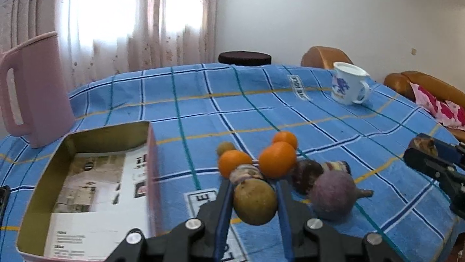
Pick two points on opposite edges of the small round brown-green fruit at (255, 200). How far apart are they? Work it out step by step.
Real span ≈ 2.7 cm
Edges: (255, 178), (255, 225)
Span in pixels = 225 − 178 = 47 px
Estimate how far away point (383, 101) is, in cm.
46.1
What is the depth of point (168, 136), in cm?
29.4
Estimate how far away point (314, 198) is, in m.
0.178
